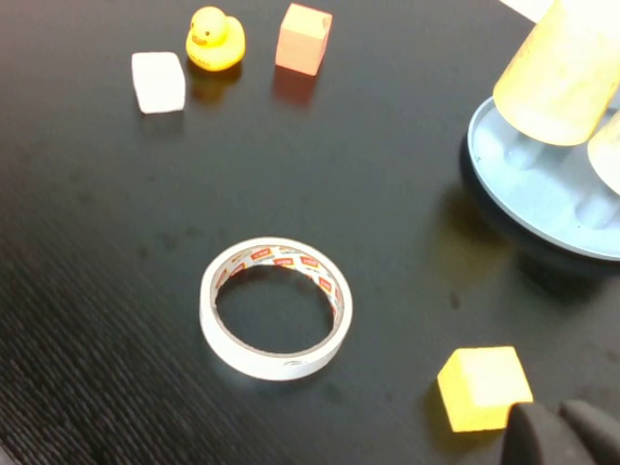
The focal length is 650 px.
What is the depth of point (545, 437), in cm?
9.8
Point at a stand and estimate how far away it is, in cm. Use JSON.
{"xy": [527, 190], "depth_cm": 47.6}
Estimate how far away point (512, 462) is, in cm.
10.9
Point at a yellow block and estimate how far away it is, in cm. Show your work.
Pixel: (482, 386)
Opposite edges: (442, 401), (525, 374)
Apparent size = sqrt((525 - 442)^2 + (401 - 374)^2) = 87 px
True size: about 4.6 cm
Distance from the camera = focal length * true size / apparent size = 650 * 4.6 / 87 = 34.4 cm
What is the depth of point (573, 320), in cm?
42.0
